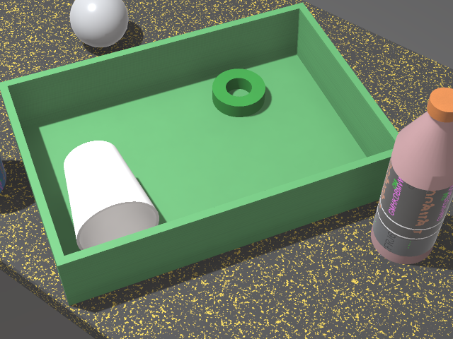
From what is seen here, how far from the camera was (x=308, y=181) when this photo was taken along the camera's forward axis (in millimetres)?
796

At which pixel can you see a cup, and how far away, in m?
[102,191], 0.772 m

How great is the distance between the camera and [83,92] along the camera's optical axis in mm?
930

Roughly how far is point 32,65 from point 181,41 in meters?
0.210

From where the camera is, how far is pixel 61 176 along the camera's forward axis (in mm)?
889

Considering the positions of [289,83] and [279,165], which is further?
[289,83]

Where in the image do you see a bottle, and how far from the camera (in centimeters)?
[417,184], 72.2 centimeters

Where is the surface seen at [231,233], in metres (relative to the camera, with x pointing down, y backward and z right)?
(0.066, -0.807, 0.005)

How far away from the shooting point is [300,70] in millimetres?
1001

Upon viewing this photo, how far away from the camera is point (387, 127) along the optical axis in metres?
0.843

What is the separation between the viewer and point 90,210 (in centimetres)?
76.2

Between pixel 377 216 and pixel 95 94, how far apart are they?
36.6 centimetres

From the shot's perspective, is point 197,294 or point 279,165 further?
point 279,165

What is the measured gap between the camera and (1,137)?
929mm

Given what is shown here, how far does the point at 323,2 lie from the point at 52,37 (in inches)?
46.88

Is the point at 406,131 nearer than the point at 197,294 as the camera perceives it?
Yes

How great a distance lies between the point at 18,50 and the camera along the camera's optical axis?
3.358 feet

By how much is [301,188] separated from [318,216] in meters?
0.069

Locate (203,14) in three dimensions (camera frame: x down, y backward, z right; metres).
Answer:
(-0.213, -1.072, -0.031)
